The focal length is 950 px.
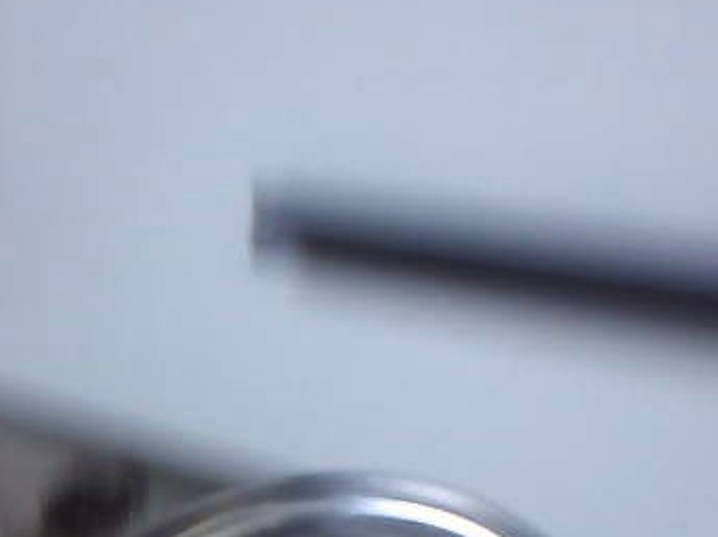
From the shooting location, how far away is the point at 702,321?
8.04 inches

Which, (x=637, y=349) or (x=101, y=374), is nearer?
(x=637, y=349)

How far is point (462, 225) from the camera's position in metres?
0.23

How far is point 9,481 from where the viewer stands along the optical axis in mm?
451

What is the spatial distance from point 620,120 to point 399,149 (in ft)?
0.19

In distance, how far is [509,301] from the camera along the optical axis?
0.762 ft

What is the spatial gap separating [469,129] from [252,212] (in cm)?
7.6

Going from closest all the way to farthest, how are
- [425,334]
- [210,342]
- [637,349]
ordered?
[637,349] < [425,334] < [210,342]

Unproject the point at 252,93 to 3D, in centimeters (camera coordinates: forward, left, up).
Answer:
(26.0, 2.8, 4.7)

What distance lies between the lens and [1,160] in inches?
13.01

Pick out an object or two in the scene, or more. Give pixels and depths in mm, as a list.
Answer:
- drawer handle [576,271]: 213 mm

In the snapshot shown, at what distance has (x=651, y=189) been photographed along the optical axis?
0.673 ft

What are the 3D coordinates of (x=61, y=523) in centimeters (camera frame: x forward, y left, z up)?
(47.9, 14.6, -12.6)

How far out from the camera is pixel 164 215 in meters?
0.29

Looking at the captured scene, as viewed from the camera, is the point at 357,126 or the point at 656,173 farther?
the point at 357,126

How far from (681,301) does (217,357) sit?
0.510ft

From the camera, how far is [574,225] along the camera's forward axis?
0.22 metres

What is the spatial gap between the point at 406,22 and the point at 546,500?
0.13m
